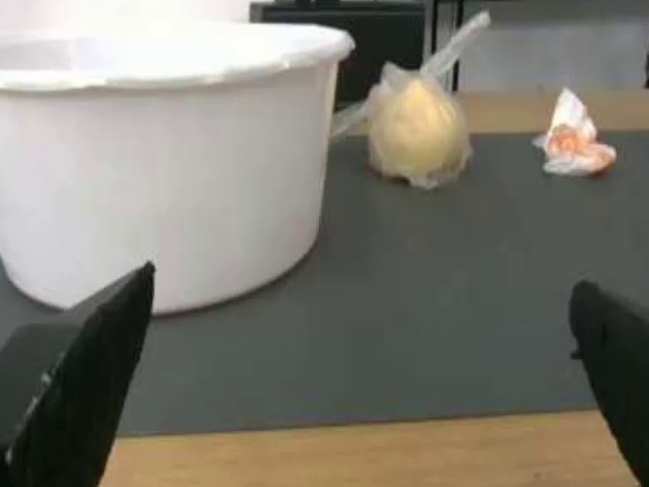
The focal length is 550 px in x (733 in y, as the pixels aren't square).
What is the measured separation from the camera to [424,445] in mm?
192

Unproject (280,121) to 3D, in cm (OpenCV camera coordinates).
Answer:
(-2.0, -4.1, 24.9)

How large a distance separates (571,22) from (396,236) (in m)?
3.180

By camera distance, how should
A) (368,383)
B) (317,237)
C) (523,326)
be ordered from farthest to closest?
(317,237)
(523,326)
(368,383)

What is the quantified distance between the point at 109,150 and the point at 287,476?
12.0cm

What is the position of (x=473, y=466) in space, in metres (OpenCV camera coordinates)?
(0.052, 0.058, 0.184)

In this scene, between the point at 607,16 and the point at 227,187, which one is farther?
the point at 607,16

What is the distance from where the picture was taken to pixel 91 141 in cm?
21.7

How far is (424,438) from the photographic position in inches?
7.70

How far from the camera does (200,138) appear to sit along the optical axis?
0.228 m

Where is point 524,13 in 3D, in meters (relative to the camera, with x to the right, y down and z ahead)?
(1.089, -0.934, 3.049)

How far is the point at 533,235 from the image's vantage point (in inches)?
13.57

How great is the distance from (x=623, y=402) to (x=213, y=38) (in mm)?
360

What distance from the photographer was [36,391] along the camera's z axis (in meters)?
0.081

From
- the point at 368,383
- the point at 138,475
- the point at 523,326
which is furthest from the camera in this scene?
the point at 523,326

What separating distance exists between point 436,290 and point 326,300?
5.9cm

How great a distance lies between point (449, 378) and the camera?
22.3cm

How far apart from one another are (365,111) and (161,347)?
27.8 centimetres

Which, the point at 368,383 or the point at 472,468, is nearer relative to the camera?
the point at 472,468

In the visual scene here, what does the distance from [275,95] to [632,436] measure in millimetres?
179

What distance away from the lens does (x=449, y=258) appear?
31.6cm

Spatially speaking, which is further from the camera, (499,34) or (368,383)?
(499,34)

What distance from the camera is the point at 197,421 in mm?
201
